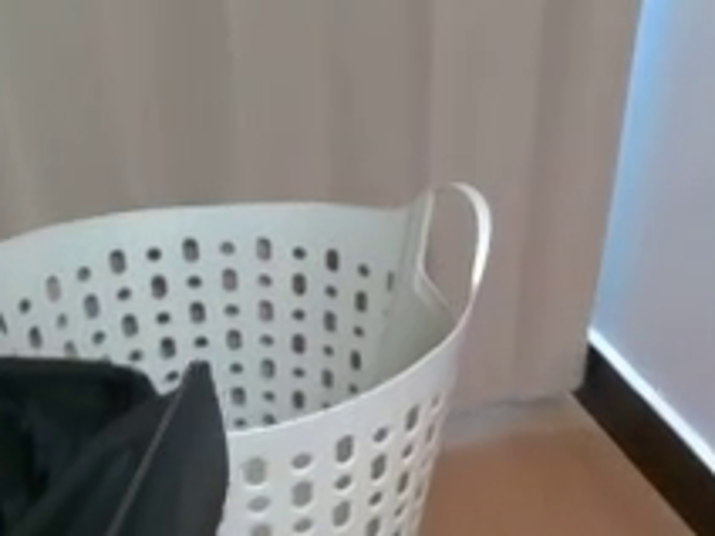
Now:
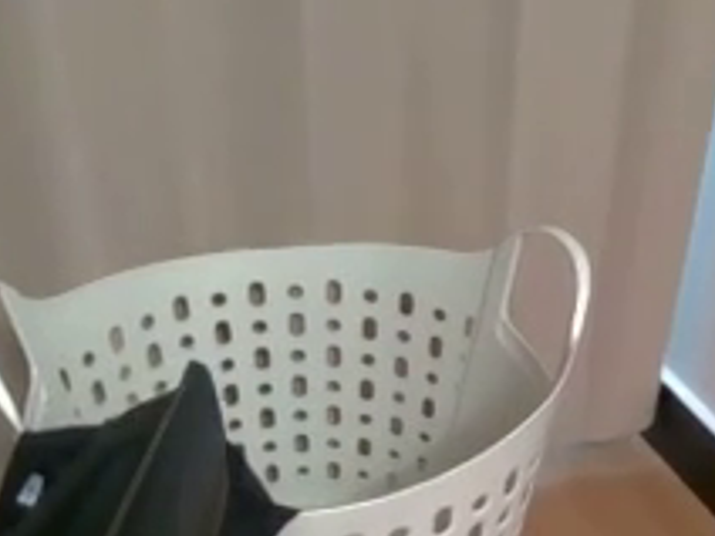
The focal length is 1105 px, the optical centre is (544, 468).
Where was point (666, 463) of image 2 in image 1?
[596, 423]
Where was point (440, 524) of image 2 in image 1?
[342, 452]
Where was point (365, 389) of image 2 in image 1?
[297, 343]
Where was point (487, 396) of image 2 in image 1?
[404, 343]
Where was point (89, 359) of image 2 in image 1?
[25, 305]
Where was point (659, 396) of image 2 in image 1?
[587, 359]
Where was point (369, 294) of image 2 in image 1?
[297, 252]
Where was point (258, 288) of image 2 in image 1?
[191, 244]
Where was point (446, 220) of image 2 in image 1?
[372, 182]
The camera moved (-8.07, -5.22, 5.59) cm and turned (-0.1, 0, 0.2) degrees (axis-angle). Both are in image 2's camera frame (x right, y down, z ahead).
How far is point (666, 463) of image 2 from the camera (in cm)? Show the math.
In image 1: (596, 423)
Lens distortion: small
Corrected for the turn = (596, 423) rotated by (0.1, 0, -0.2) degrees = (596, 421)
Shift in x = 596 - 666 = -70 px
Pixels from centre = 596 - 544 = 52 px
Depth = (focal length * move right - pixels from centre * move ahead) / shift = (1105 * (-8.07) - 52 * 5.59) / (-70) = (-8917.35 - 290.68) / (-70) = -9208.03 / (-70) = 131.5 cm
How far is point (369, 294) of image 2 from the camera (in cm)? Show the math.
In image 1: (297, 252)
Lens distortion: small
Corrected for the turn = (297, 252) rotated by (0.1, 0, -0.2) degrees = (296, 251)
Shift in x = 296 - 369 = -73 px
Pixels from centre = 296 - 544 = -248 px
Depth = (focal length * move right - pixels from centre * move ahead) / shift = (1105 * (-8.07) - (-248) * 5.59) / (-73) = (-8917.35 - (-1386.32)) / (-73) = -7531.03 / (-73) = 103.2 cm
